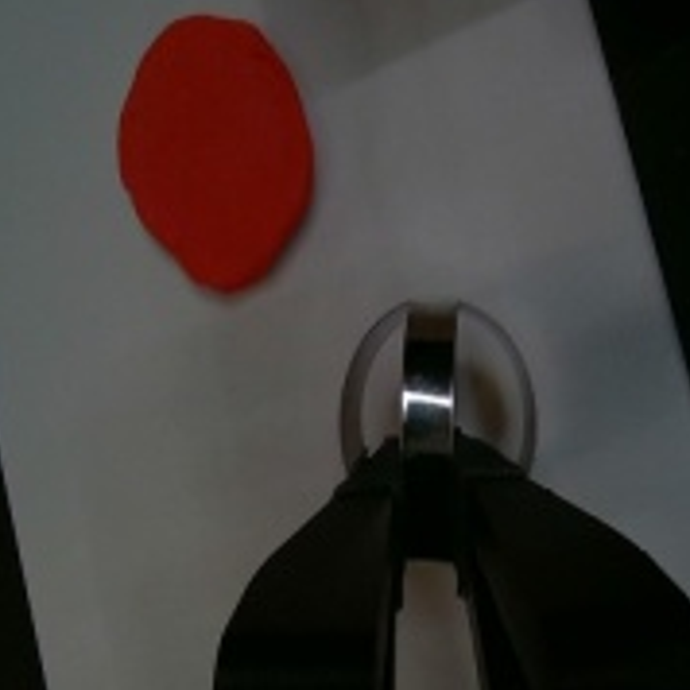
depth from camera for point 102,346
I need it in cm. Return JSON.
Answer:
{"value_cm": 23.4}
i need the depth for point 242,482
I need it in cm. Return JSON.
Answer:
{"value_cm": 21.8}
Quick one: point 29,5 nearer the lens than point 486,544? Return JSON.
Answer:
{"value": false}
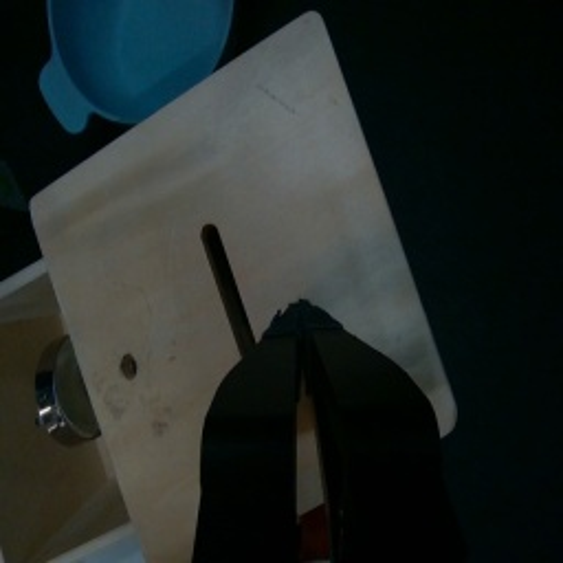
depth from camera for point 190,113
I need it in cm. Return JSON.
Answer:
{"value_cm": 14.6}
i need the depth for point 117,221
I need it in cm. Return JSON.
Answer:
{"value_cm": 15.0}
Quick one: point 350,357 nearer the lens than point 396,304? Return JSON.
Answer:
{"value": true}
